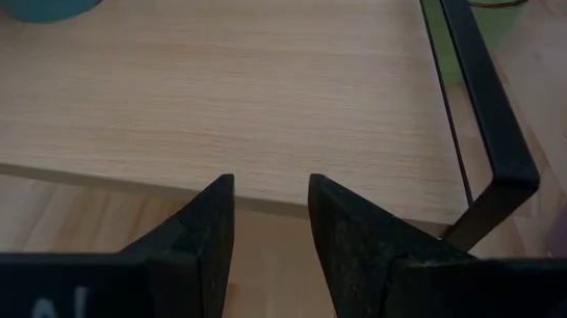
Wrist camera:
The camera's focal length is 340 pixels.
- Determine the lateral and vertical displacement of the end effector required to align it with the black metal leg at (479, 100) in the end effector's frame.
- The in-plane displacement from the gripper axis to the black metal leg at (479, 100) amounts to 0.063 meters right and 0.030 meters up.
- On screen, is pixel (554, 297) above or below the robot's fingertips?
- Pixel (554, 297) appears below the robot's fingertips in the photo.
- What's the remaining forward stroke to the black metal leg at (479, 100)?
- The black metal leg at (479, 100) is 0.006 meters ahead.
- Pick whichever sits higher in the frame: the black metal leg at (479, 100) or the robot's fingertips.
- The black metal leg at (479, 100) is higher in the frame.
